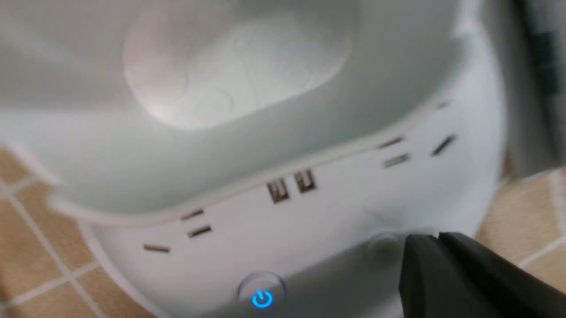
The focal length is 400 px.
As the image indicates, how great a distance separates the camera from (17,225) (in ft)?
0.495

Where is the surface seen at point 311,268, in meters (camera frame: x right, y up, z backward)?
(0.009, -0.035, -0.134)

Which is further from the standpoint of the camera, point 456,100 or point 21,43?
point 456,100

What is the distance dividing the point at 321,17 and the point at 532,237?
0.131 meters

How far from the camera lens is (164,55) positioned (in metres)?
0.113

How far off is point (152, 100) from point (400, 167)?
0.255ft

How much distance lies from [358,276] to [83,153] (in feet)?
0.315

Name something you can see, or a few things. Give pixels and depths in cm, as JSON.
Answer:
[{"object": "power button", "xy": [262, 299], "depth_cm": 13.4}]

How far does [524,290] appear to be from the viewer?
0.275ft

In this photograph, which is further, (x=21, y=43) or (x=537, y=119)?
(x=537, y=119)

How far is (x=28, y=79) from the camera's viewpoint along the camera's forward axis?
6.7cm

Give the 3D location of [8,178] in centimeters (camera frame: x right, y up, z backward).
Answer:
(-10.0, -0.5, -14.5)

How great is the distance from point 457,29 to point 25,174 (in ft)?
0.487

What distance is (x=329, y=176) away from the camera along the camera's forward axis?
126mm

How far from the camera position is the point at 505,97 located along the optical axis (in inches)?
5.61

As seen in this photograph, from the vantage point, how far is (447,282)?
9.3 centimetres

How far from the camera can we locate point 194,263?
0.426 ft
